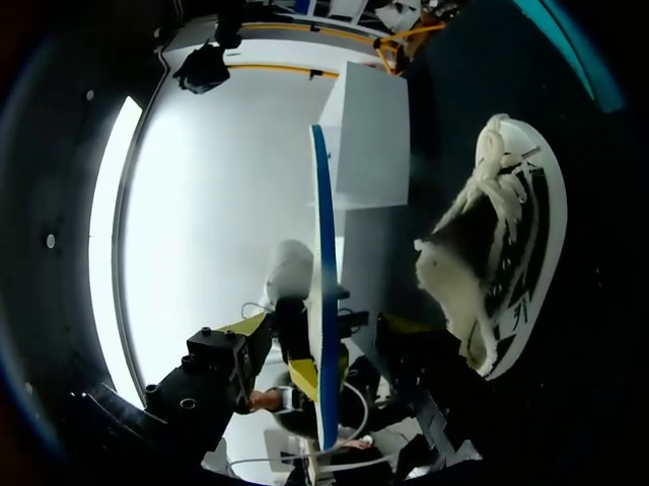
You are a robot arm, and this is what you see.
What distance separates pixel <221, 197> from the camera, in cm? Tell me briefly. Pixel <221, 197> lies at roughly 150.4 centimetres from the camera.
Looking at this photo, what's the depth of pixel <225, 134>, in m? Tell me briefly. The depth of pixel <225, 134> is 1.498 metres.
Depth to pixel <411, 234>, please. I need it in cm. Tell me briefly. The depth of pixel <411, 234> is 35.9 centimetres.
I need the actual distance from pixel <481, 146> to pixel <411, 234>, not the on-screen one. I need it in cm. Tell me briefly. Pixel <481, 146> and pixel <411, 234> are 23.1 centimetres apart.
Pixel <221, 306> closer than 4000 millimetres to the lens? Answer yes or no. Yes
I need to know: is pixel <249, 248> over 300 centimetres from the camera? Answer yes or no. No
